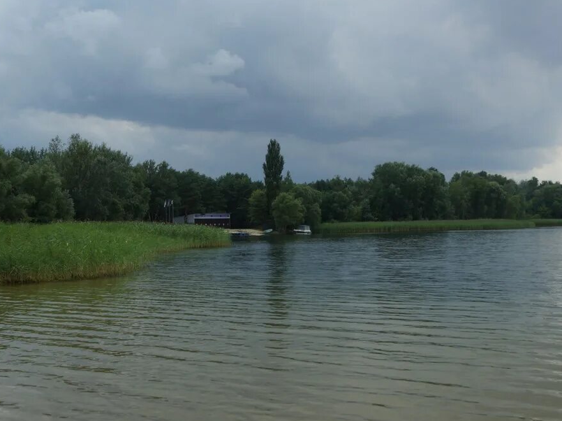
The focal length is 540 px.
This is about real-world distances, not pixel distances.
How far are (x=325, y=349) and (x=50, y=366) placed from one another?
532 centimetres

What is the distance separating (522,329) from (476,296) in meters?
5.76

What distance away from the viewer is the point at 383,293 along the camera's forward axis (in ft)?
64.7

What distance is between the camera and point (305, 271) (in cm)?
2919

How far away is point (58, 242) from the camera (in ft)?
85.4

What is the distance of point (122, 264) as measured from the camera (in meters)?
27.7

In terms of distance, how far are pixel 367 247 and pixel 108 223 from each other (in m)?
24.9

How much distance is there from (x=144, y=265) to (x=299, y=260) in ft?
35.3

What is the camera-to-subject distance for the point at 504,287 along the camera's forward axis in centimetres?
2078

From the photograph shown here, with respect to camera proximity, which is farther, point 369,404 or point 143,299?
point 143,299

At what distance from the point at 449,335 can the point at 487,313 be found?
3492 mm

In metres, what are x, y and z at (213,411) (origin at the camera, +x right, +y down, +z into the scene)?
(-0.93, 2.77, 7.39)

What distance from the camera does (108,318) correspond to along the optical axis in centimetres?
1507

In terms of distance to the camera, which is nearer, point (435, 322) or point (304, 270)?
point (435, 322)

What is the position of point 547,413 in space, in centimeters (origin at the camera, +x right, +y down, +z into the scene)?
(352, 270, 728)

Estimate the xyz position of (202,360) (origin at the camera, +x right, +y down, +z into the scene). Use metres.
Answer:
(-1.50, 2.87, 10.27)

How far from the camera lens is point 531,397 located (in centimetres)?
798

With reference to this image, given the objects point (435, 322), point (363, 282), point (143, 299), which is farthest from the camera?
point (363, 282)

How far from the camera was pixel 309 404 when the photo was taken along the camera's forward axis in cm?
766

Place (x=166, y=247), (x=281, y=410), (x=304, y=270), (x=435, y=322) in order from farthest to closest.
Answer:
(x=166, y=247)
(x=304, y=270)
(x=435, y=322)
(x=281, y=410)

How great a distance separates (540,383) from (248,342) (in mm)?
5720

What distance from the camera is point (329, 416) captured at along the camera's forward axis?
7.20m

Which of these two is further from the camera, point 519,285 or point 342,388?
point 519,285
